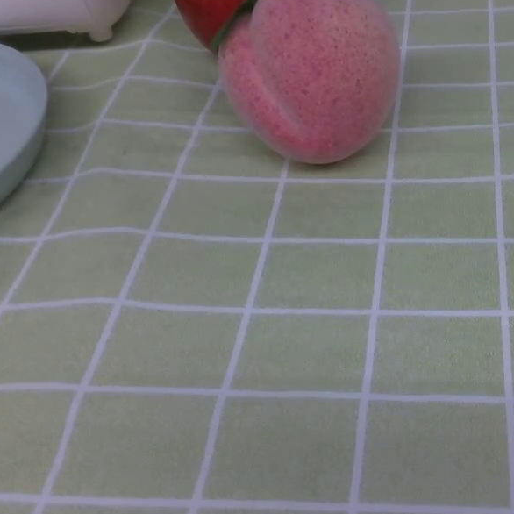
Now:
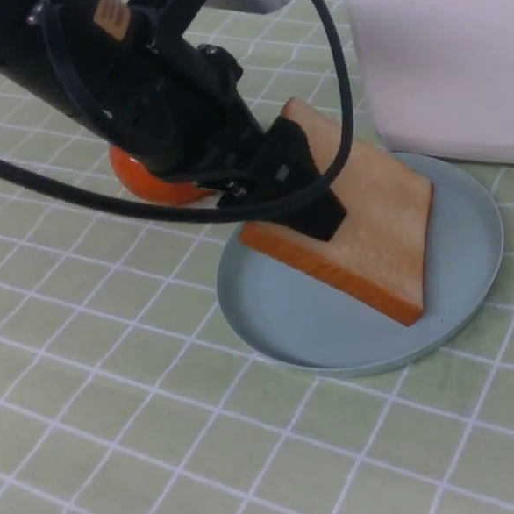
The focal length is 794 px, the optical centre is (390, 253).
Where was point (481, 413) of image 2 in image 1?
[15, 295]
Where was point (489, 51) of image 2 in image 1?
out of view
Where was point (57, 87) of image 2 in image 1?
moved
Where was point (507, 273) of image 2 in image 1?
[61, 143]
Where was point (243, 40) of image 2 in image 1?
out of view
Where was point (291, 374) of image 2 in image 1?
out of view
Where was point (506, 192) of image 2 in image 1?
[64, 68]
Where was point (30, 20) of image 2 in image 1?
moved
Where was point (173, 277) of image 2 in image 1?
out of view
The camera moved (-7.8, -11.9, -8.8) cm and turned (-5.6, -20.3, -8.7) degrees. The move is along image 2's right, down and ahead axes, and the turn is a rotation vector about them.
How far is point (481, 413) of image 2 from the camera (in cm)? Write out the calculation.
In image 1: (15, 295)
Lens distortion: small
Corrected for the turn = (15, 295) rotated by (5.6, 20.3, 8.7) degrees = (323, 185)
Parallax in y = 185 - 413 = -228 px
Pixels from centre = 185 - 253 = -68 px
Depth = (focal length * move down - pixels from centre * move ahead) / parallax = (794 * (-11.9) - (-68) * (-8.8)) / (-228) = (-9448.6 - 598.4) / (-228) = -10047 / (-228) = 44.1 cm
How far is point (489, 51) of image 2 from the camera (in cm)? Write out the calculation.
In image 1: out of view, so can't triangulate
Estimated depth ≈ 47.6 cm
